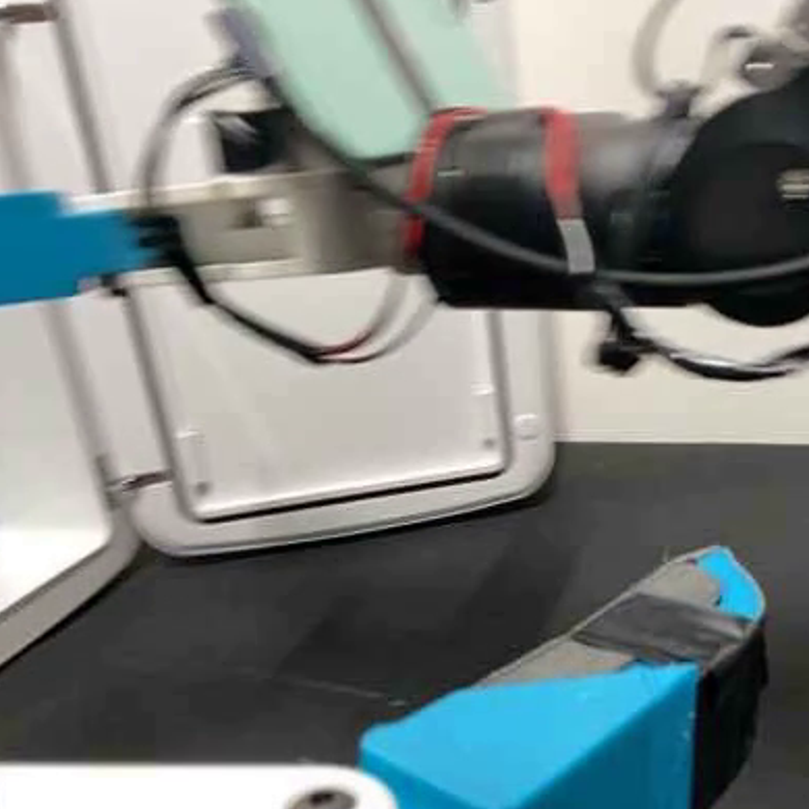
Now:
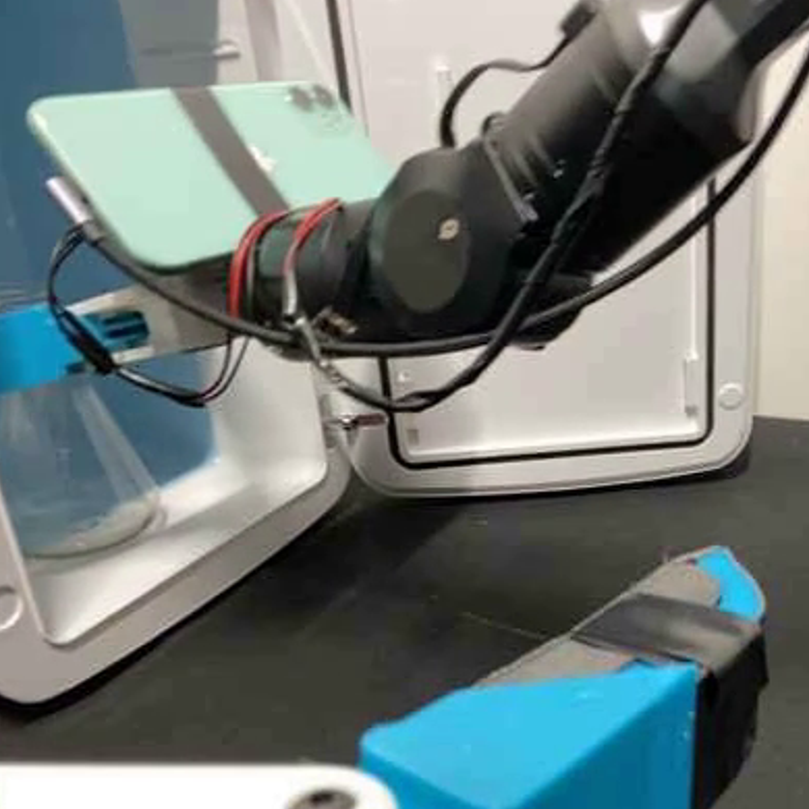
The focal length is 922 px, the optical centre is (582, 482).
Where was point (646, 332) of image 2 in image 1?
[435, 370]
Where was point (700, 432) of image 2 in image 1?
[500, 463]
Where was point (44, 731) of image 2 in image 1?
out of view
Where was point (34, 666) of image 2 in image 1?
out of view
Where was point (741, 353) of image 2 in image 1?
[532, 384]
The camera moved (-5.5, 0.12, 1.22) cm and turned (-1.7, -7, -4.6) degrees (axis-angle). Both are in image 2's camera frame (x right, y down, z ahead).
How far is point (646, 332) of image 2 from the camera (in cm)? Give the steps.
In image 1: (435, 370)
Lens distortion: small
Corrected for the turn = (435, 370) rotated by (1.7, 7, 4.6) degrees = (559, 337)
Parallax in x = 559 - 646 = -87 px
Pixels from centre = 559 - 582 = -23 px
Depth = (focal length * move right - pixels from centre * move ahead) / parallax = (922 * (-5.5) - (-23) * 1.22) / (-87) = (-5071 - (-28.06)) / (-87) = -5042.94 / (-87) = 58.0 cm
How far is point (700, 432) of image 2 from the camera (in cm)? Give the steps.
In image 1: (500, 463)
Lens distortion: small
Corrected for the turn = (500, 463) rotated by (1.7, 7, 4.6) degrees = (616, 434)
Parallax in x = 616 - 700 = -84 px
Pixels from centre = 616 - 582 = 34 px
Depth = (focal length * move right - pixels from centre * move ahead) / parallax = (922 * (-5.5) - 34 * 1.22) / (-84) = (-5071 - 41.48) / (-84) = -5112.48 / (-84) = 60.9 cm
